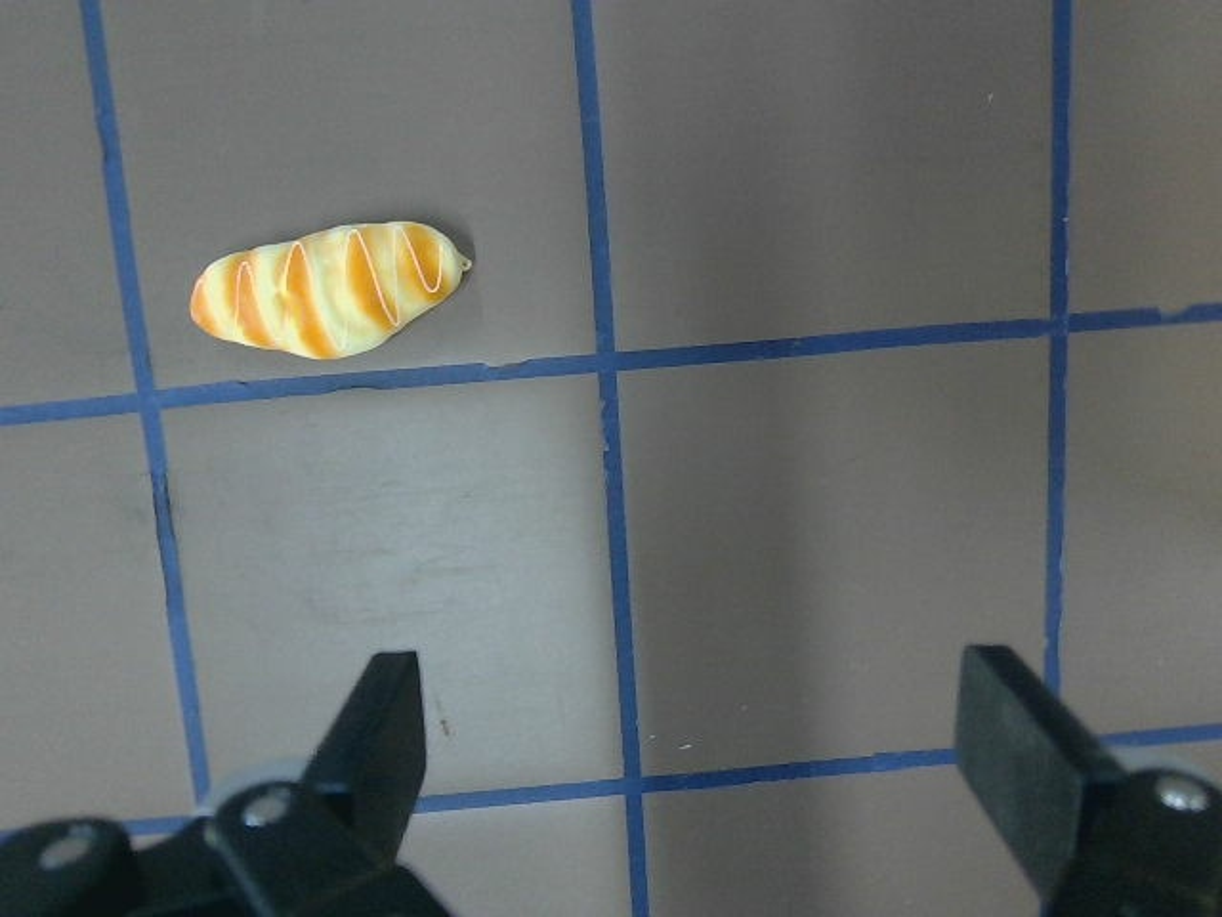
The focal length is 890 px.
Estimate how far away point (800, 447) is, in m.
0.478
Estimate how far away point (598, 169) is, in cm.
45.1
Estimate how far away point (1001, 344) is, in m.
0.472
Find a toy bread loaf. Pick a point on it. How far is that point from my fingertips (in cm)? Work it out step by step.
Where the fingertips would meet: at (691, 672), depth ≈ 15.9 cm
Toy bread loaf: at (329, 289), depth ≈ 42.0 cm
Ahead = object depth − fingertip depth = 42.0 − 15.9 = 26.1 cm
Right of the fingertips ≈ -15.1 cm
Down from the fingertips ≈ -11.7 cm
Total distance = √(ahead² + right² + down²) = √(26.1² + (-15.1)² + (-11.7)²) = 32.3 cm
